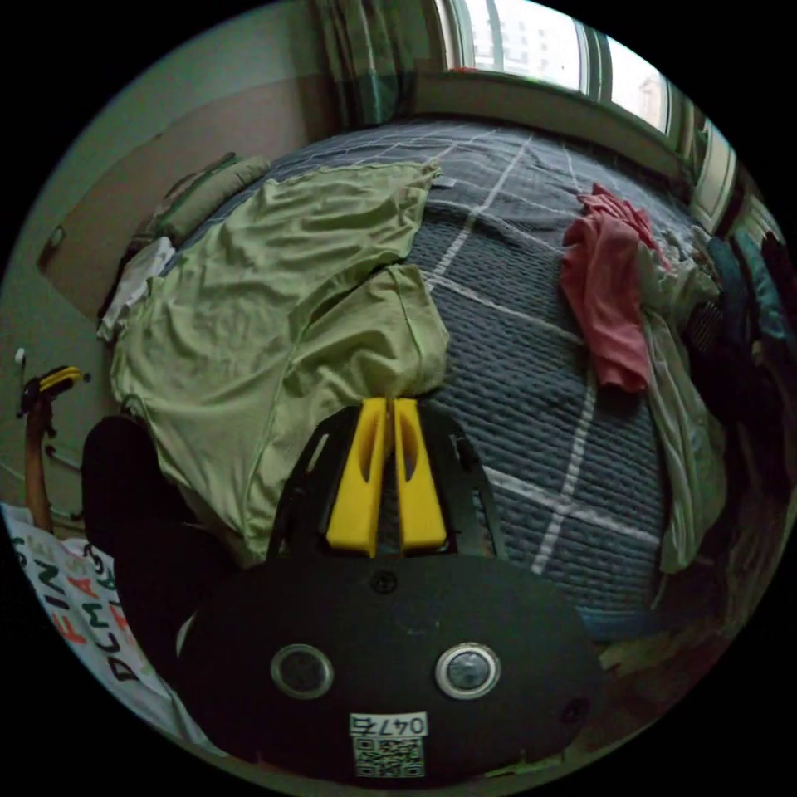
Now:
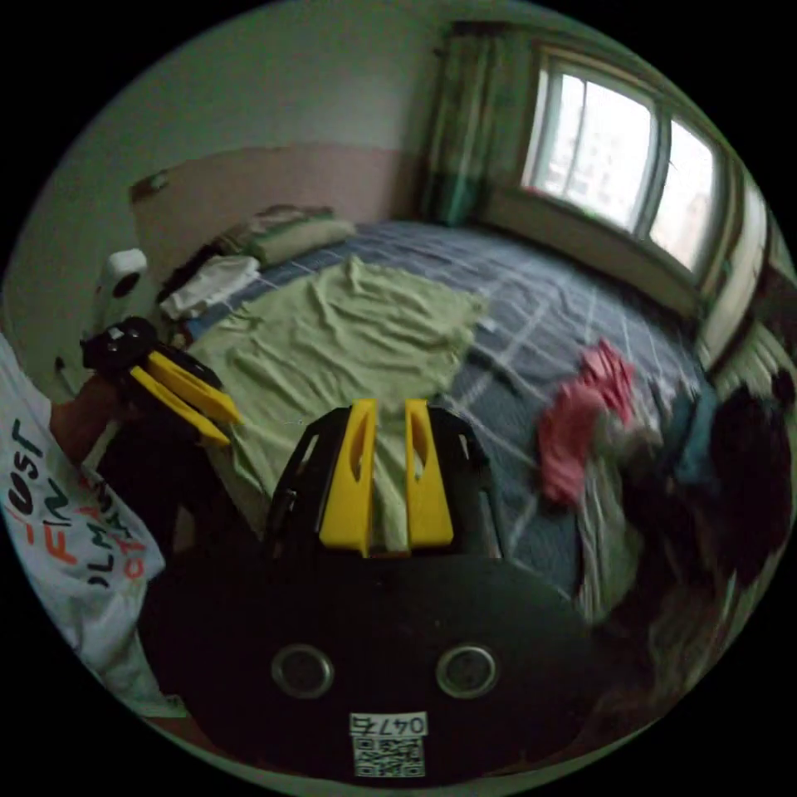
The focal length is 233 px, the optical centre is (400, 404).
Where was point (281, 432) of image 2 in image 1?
[192, 398]
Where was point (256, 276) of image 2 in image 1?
[172, 253]
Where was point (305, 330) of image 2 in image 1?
[215, 270]
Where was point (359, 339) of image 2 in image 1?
[277, 247]
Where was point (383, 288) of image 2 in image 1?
[302, 189]
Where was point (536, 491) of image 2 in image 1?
[590, 377]
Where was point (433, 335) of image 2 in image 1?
[373, 205]
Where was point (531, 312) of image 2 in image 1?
[500, 168]
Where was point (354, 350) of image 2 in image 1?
[271, 259]
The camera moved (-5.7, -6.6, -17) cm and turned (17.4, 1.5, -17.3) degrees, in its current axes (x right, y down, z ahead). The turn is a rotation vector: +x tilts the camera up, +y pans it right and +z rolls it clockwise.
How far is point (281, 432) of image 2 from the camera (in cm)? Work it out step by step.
Same point in image 1: (192, 398)
Lens distortion: too large to triangulate
Depth: about 40.7 cm
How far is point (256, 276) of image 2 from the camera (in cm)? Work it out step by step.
Same point in image 1: (172, 253)
Lens distortion: too large to triangulate
Depth: about 83.1 cm
